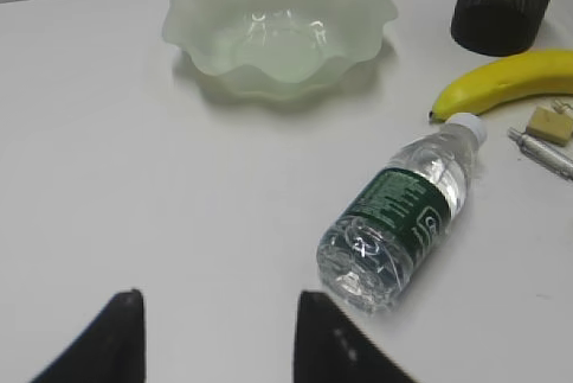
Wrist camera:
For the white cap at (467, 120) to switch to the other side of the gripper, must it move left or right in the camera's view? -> left
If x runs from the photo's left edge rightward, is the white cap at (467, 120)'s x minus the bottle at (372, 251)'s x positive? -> yes
